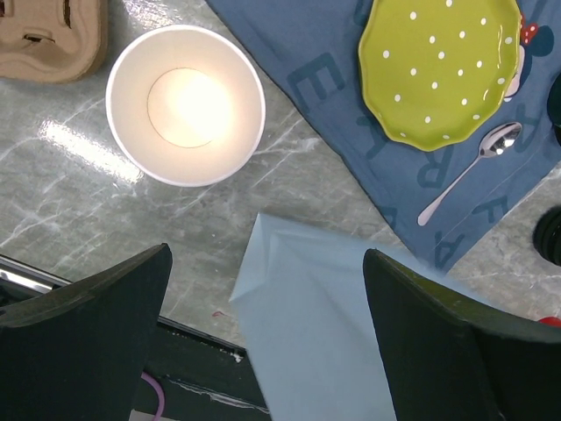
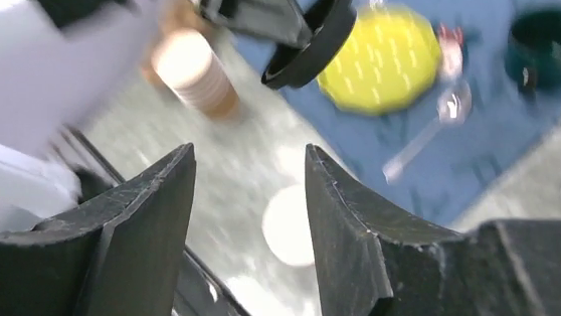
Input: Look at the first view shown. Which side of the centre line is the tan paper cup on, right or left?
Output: left
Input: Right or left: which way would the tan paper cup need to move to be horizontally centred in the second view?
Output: right
